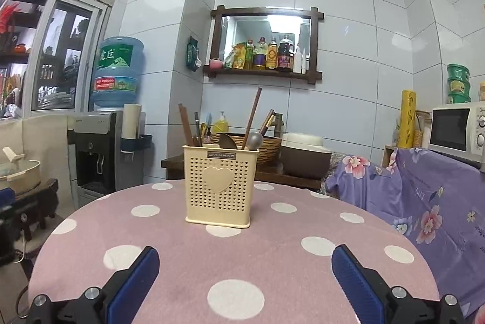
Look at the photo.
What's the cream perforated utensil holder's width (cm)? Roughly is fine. 13 cm
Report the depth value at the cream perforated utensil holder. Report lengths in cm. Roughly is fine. 40 cm
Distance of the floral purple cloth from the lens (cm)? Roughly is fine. 72 cm
